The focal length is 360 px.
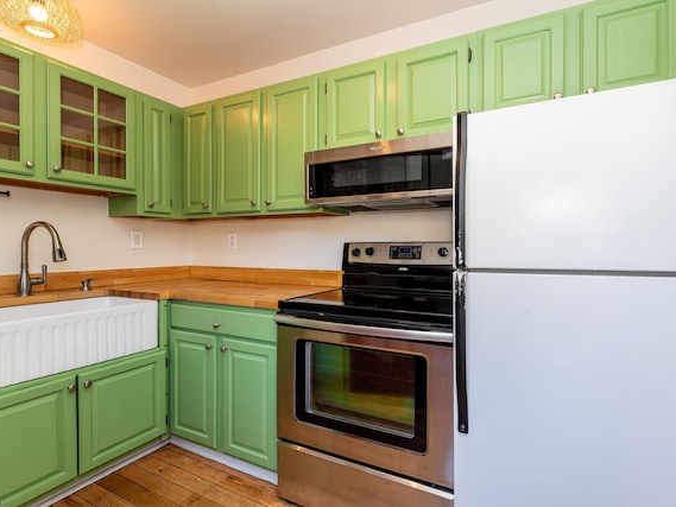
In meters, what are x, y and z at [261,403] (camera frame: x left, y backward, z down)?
(0.35, -1.72, 0.70)

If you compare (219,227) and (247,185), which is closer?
(247,185)

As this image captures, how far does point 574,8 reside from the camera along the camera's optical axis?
4.54 feet

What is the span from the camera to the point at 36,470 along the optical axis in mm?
1531

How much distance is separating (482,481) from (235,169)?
78.4 inches

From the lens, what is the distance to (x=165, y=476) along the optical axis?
1.81 m

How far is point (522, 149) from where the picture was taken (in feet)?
3.53

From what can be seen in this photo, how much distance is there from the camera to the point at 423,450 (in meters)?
1.30

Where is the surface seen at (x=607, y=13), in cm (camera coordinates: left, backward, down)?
(-103, -133, -91)

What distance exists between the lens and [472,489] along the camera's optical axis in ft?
3.87

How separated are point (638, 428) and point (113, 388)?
2.07 m

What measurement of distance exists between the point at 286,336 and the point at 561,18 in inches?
67.8

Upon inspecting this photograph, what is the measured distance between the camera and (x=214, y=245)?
277 cm

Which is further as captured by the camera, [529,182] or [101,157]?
[101,157]

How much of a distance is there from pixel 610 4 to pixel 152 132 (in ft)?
7.88

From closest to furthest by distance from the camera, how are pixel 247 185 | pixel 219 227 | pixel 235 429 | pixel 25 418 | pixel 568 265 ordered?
pixel 568 265, pixel 25 418, pixel 235 429, pixel 247 185, pixel 219 227

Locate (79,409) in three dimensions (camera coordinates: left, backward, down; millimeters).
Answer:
(1147, -1665, 691)

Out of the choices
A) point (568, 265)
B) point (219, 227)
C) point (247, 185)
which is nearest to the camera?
point (568, 265)

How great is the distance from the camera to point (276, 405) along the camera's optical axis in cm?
167

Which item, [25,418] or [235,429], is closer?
[25,418]

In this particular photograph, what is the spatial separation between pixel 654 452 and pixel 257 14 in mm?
2378

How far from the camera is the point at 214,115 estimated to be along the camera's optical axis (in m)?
2.33

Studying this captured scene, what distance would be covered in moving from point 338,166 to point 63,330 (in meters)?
1.42
